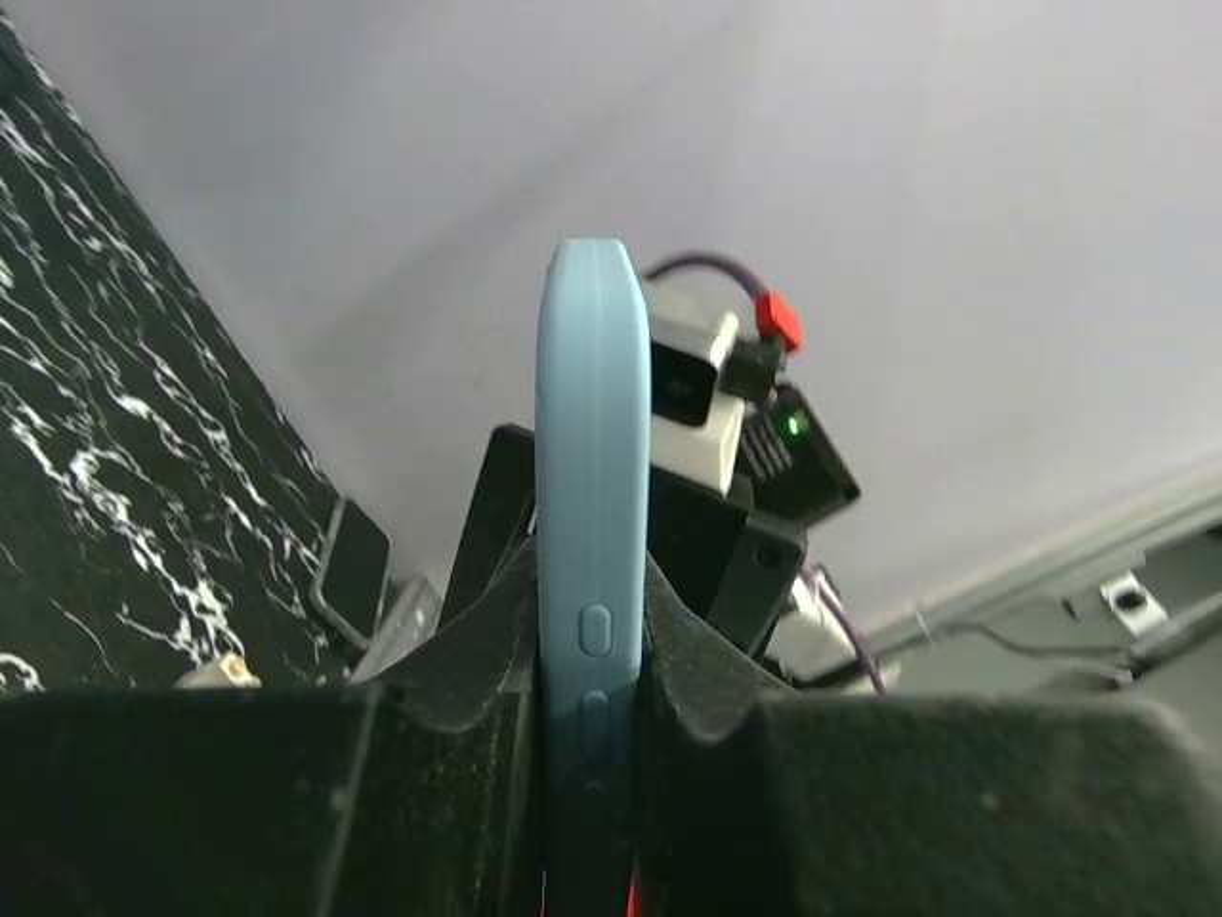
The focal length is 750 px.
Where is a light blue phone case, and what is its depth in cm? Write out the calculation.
Position in the image: (592, 373)
Endpoints: (539, 577), (642, 577)
Size in the image = 642 - 539 = 103 px
Physical size ≈ 1.2 cm
Depth = focal length · physical size / size in the image = 750 · 1.2 / 103 = 8.7 cm
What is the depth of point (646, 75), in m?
0.62
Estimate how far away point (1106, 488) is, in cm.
75.0
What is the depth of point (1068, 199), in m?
0.64
